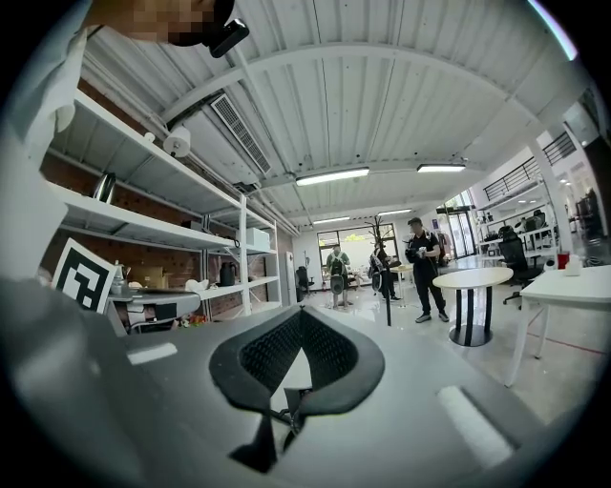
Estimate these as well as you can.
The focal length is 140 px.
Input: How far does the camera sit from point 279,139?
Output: 149.0 cm
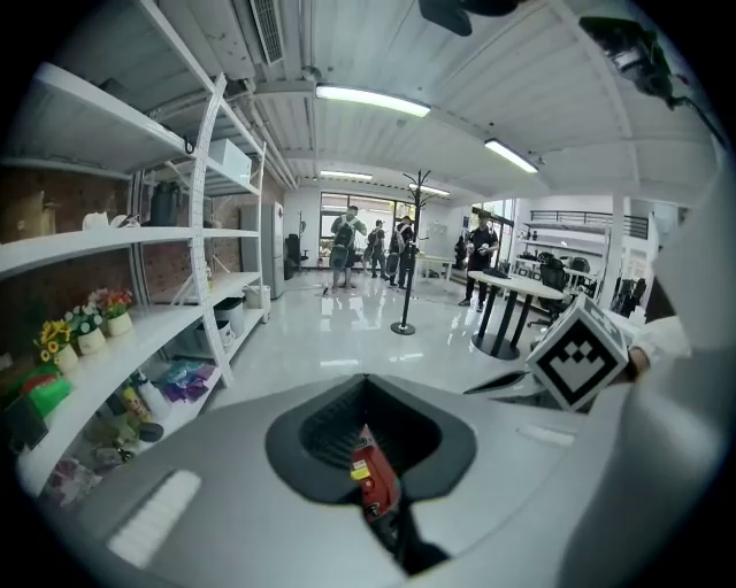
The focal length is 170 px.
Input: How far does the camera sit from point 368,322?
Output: 204.1 cm
